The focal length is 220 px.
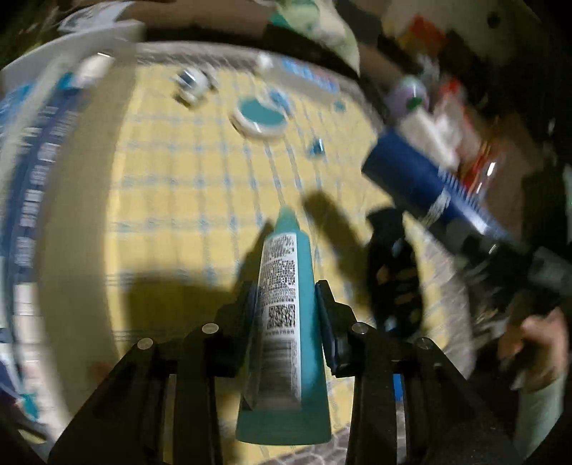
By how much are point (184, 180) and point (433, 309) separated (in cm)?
42.4

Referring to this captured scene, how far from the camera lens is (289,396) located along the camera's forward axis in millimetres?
68

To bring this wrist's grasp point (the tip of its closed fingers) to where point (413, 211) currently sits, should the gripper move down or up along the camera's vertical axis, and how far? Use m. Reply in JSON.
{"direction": "up", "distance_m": 0.051}

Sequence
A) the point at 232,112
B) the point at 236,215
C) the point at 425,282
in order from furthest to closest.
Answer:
the point at 425,282
the point at 232,112
the point at 236,215

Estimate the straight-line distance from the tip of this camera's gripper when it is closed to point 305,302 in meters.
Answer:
0.031

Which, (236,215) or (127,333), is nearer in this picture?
(127,333)

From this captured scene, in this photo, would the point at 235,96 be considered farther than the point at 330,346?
Yes

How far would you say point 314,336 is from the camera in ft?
0.296

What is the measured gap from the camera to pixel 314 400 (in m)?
0.067

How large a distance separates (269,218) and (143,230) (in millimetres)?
130

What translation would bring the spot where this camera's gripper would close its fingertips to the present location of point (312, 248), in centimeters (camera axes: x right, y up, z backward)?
(3.2, 1.6, -11.5)

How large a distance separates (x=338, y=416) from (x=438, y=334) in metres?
0.246

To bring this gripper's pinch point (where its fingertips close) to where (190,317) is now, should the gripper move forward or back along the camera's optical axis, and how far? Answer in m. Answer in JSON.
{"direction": "forward", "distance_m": 0.037}

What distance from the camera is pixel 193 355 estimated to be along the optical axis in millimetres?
65

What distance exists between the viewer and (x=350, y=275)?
0.255m

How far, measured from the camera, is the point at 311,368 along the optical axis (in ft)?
0.256

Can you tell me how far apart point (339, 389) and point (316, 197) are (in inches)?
9.23

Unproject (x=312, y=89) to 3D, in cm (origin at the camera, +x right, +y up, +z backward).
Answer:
(5.0, 24.9, -33.0)

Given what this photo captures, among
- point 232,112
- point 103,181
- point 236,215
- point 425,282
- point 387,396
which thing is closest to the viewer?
point 387,396

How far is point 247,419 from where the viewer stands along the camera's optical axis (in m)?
0.062

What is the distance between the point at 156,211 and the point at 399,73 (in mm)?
1496

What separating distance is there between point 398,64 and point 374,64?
40.2 centimetres

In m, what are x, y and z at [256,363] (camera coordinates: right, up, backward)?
(-0.012, -0.058, -0.084)

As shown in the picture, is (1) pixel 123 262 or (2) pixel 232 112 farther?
(2) pixel 232 112

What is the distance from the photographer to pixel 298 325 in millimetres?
92

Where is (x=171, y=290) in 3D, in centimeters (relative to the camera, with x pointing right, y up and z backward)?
(-9.7, -5.1, -16.8)

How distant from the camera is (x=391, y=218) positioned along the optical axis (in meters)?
0.280
